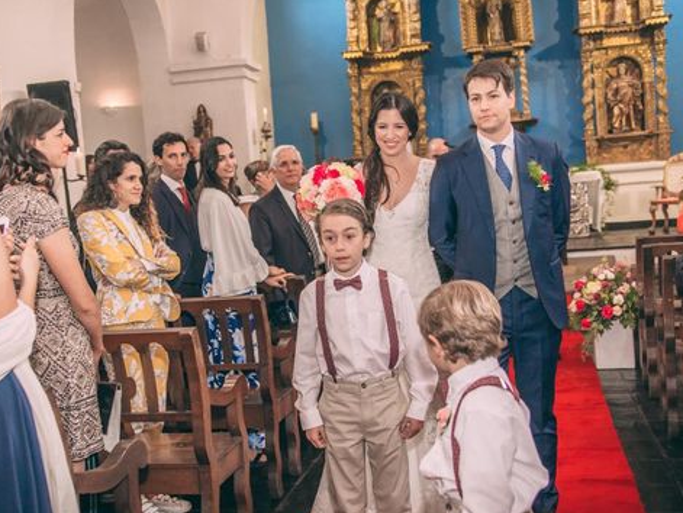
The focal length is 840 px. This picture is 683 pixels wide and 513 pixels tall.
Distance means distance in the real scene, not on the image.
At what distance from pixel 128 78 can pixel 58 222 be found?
11.8 meters

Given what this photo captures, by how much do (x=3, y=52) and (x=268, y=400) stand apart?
408 centimetres

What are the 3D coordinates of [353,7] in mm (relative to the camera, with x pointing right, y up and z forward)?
(181, 3877, 12974)

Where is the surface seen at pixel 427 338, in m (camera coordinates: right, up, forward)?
(0.22, -0.22, 2.23)

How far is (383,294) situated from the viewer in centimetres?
294

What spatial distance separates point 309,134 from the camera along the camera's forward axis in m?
13.7

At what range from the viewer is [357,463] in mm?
2957

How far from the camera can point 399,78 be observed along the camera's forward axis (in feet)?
43.2

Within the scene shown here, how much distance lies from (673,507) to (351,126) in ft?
34.1

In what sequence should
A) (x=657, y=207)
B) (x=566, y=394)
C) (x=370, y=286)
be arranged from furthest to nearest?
1. (x=657, y=207)
2. (x=566, y=394)
3. (x=370, y=286)

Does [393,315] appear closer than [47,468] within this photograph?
No

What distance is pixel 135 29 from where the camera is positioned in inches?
391

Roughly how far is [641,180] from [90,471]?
1156cm

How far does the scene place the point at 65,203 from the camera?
23.5 ft

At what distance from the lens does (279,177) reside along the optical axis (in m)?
5.12

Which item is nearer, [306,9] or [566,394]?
[566,394]

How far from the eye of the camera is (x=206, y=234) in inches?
195

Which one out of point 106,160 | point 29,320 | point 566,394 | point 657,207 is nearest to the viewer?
point 29,320

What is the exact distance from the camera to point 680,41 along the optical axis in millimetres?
12780

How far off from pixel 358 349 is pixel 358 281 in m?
0.23

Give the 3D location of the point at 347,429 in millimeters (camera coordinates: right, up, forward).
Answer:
(19, -601, 2942)

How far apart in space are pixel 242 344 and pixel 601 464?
2001mm

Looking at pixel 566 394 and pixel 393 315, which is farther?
pixel 566 394
